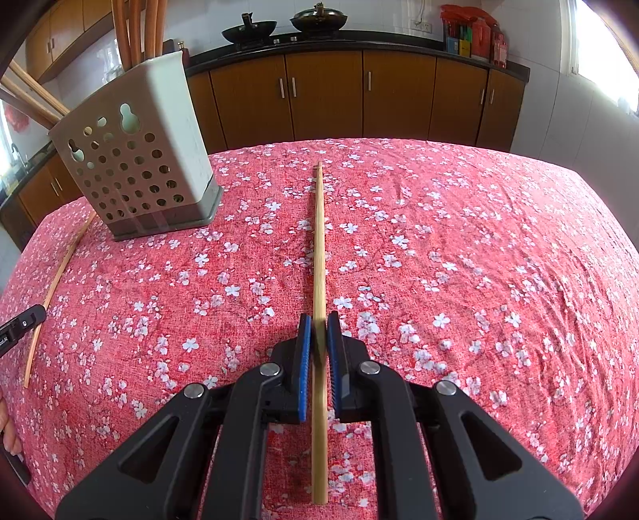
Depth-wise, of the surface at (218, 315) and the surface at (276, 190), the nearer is the surface at (218, 315).
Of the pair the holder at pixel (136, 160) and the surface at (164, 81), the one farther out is the holder at pixel (136, 160).
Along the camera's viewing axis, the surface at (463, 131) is 47 inches out.
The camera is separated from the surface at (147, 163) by 5 inches.
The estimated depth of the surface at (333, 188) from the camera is 8 inches.
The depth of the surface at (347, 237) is 7 inches.
